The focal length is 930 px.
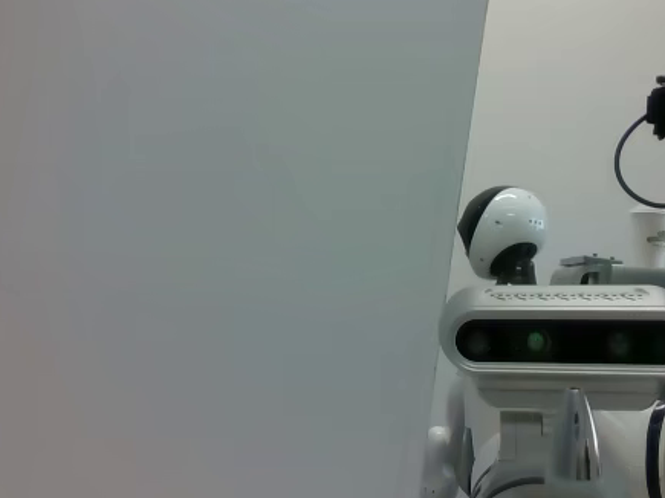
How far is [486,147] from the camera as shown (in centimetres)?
260.9

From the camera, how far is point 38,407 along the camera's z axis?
70.5cm

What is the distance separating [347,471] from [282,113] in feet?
0.899

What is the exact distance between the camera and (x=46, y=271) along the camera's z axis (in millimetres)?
705

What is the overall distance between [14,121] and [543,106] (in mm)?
2104

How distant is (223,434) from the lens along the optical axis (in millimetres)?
704

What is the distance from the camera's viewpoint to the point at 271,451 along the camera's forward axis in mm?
704

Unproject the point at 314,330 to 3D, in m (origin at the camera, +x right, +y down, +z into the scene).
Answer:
(-0.014, 0.062, 0.705)

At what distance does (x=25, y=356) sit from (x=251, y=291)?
0.177 meters

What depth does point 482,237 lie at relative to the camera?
2.075 metres

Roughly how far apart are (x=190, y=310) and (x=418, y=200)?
0.630ft

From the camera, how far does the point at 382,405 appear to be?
70.5 cm

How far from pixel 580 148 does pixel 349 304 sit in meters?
2.037

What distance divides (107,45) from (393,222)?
0.255m

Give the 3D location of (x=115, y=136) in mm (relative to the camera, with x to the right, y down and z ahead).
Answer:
(-165, -85, 704)

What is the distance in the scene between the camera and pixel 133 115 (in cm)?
70.4

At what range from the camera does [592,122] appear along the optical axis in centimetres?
260.5

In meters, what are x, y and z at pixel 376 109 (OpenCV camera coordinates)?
(0.034, -0.107, 0.706)
